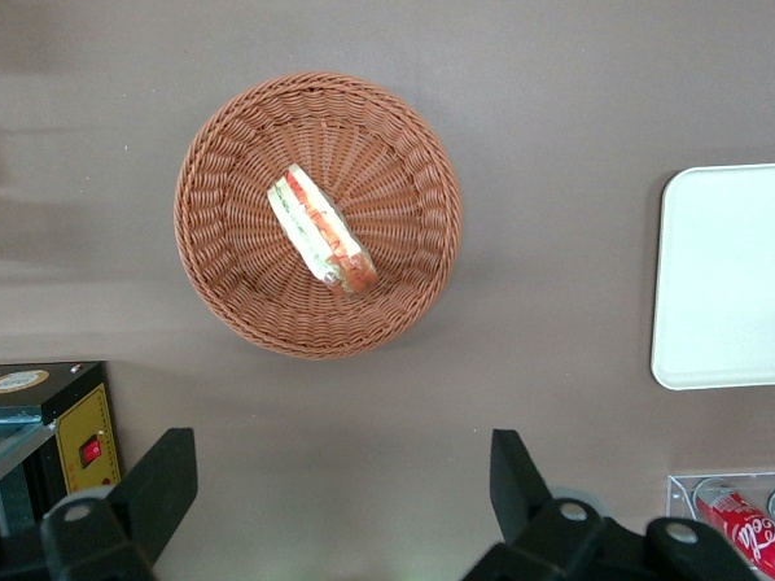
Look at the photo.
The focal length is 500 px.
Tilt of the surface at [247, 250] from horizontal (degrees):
13
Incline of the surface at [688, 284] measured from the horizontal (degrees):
0
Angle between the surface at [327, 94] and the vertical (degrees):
41
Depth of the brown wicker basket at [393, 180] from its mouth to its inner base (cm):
5
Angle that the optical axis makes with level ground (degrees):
76
